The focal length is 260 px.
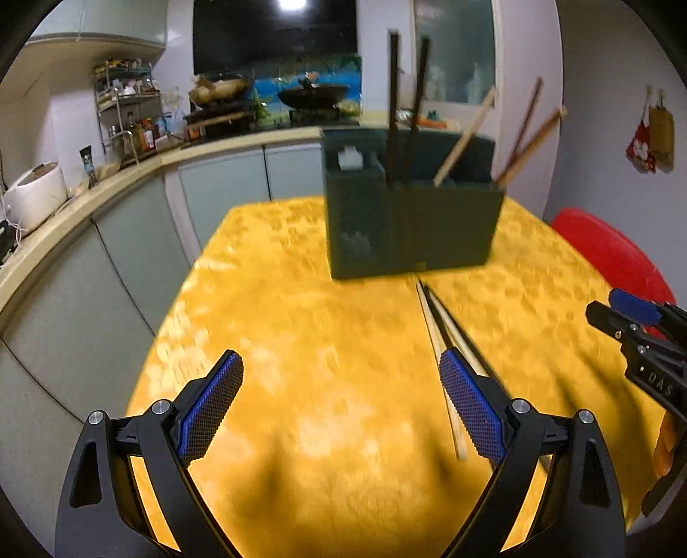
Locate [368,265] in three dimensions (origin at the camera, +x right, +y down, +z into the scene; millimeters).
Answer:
(31, -18, 295)

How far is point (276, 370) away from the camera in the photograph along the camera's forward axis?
21.3 cm

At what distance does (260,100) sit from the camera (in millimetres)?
1143

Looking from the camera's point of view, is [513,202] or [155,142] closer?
[513,202]

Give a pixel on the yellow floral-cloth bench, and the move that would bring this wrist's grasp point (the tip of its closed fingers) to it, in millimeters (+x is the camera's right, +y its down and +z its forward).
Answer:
[322,344], offset (-17, 22, 105)

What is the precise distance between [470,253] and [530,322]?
115 millimetres

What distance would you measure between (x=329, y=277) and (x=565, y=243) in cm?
46.5

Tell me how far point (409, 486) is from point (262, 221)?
17.23 inches

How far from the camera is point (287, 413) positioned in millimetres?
180

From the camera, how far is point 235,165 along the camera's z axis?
2.838 ft

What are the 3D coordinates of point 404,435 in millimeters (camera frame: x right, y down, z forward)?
(45, 111, 163)

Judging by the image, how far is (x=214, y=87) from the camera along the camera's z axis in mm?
776

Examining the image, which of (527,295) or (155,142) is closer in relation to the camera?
(527,295)

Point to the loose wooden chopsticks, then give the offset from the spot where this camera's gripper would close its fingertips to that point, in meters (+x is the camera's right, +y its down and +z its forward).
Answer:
(438, 344), offset (0.090, 0.022, 0.096)

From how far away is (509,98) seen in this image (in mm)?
548

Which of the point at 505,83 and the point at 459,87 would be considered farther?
the point at 459,87

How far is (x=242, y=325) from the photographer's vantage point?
0.254 meters

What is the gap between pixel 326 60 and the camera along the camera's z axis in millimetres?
1042

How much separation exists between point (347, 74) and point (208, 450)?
157.9 cm
